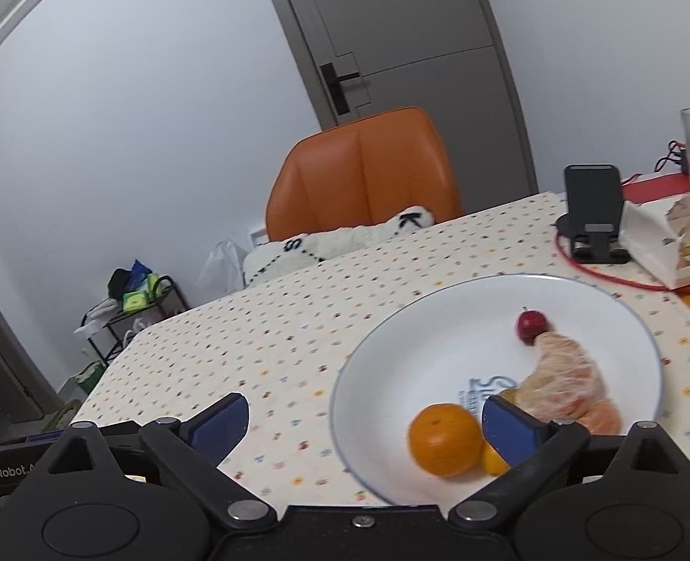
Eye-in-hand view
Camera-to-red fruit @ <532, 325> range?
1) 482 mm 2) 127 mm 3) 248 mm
3)
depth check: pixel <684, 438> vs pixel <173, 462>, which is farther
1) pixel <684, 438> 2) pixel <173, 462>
1)
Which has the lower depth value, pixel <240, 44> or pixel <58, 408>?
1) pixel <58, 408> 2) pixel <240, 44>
2)
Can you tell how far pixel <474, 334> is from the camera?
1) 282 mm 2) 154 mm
1)
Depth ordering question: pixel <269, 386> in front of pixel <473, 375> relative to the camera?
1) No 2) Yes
1)
